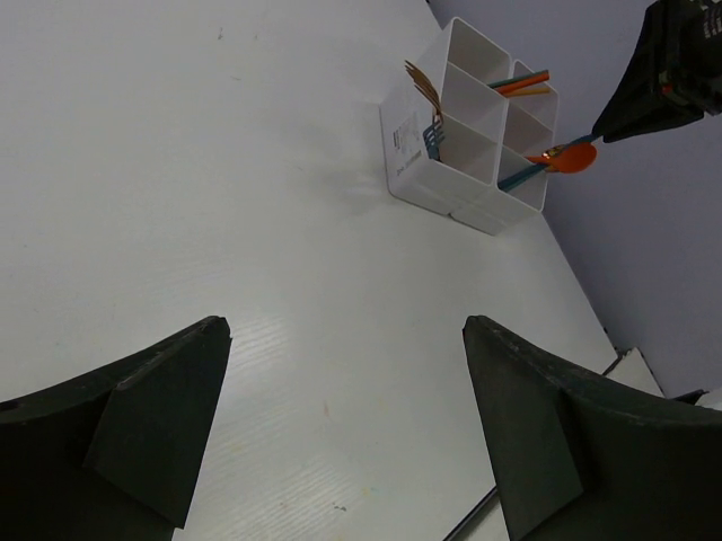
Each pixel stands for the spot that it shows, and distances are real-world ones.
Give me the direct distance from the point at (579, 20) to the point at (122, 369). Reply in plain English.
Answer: Measured in 3D, the distance from the point at (579, 20) to the point at (122, 369) is 79.3cm.
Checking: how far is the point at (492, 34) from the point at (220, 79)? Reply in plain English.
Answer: The point at (492, 34) and the point at (220, 79) are 55.2cm apart.
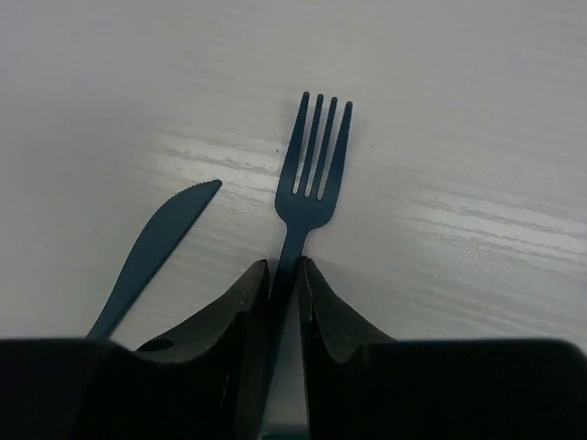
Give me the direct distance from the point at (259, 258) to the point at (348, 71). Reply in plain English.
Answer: Measured in 3D, the distance from the point at (259, 258) to the point at (348, 71) is 7.8cm.
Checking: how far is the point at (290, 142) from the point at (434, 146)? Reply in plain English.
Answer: The point at (290, 142) and the point at (434, 146) are 5.3cm apart.
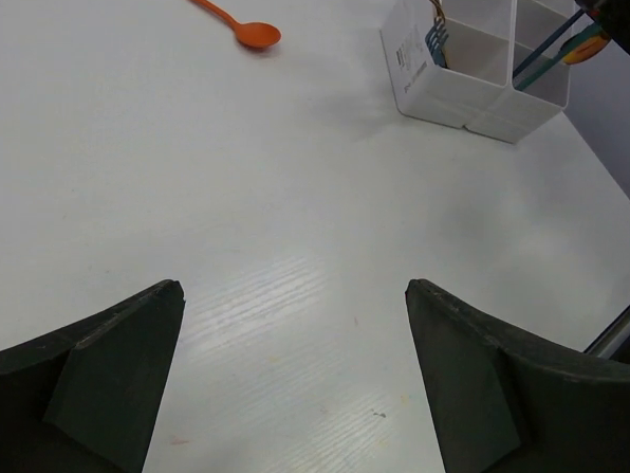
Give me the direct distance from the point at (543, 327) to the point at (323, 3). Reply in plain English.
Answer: Measured in 3D, the distance from the point at (543, 327) to the point at (323, 3) is 43.5cm.
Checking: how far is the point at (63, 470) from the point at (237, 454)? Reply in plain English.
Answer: The point at (63, 470) and the point at (237, 454) are 19.1cm apart.
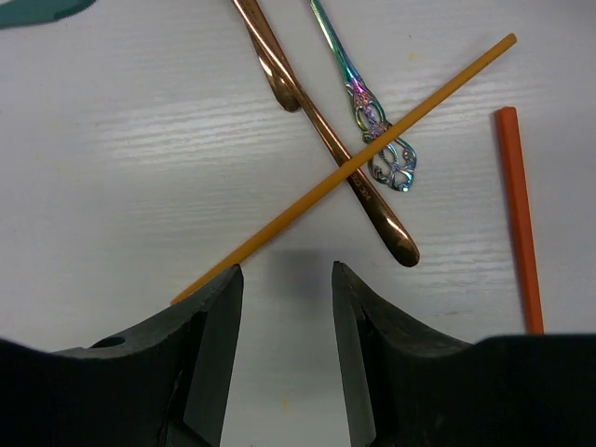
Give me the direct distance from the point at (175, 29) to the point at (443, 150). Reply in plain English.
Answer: Measured in 3D, the distance from the point at (175, 29) to the point at (443, 150) is 12.9cm.
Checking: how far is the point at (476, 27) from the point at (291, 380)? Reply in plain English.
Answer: The point at (476, 27) and the point at (291, 380) are 18.0cm apart.
